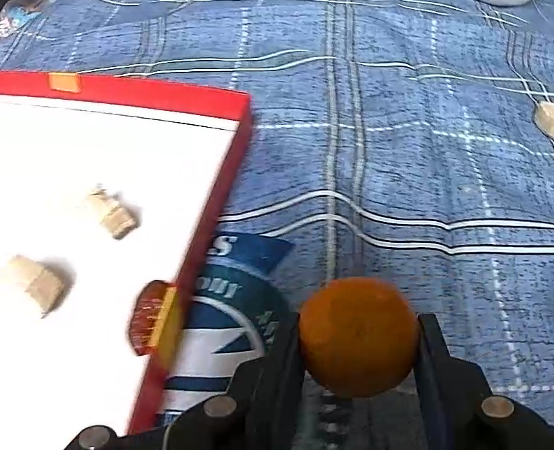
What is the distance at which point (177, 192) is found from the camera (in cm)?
21.2

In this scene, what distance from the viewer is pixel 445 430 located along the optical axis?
73mm

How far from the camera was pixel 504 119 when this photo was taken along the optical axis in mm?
244

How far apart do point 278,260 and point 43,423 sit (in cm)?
12.3

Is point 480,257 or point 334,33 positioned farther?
point 334,33

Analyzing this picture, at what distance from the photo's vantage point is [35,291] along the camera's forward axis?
15.8cm

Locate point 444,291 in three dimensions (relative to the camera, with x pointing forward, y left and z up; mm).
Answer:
(173, -71, -29)

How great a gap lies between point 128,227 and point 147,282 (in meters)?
0.033

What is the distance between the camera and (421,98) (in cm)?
24.9

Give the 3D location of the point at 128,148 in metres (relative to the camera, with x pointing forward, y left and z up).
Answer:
(0.233, 0.085, 0.042)

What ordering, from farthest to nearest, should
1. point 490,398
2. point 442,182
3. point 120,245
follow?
point 442,182
point 120,245
point 490,398

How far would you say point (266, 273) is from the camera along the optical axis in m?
0.182

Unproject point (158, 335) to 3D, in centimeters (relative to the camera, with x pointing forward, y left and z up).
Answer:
(14.3, 4.2, -3.8)

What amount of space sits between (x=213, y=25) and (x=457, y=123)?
0.203 metres

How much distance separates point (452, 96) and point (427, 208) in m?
0.101

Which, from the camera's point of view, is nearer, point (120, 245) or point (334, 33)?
point (120, 245)

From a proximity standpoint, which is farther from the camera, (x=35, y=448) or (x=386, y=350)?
(x=35, y=448)

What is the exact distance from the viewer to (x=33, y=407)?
5.72 inches

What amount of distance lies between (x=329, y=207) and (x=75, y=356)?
0.127 meters

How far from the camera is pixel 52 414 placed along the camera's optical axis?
0.473 ft

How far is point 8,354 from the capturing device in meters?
0.158

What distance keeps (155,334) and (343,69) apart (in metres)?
0.212

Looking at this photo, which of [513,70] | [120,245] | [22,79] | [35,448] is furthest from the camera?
[513,70]
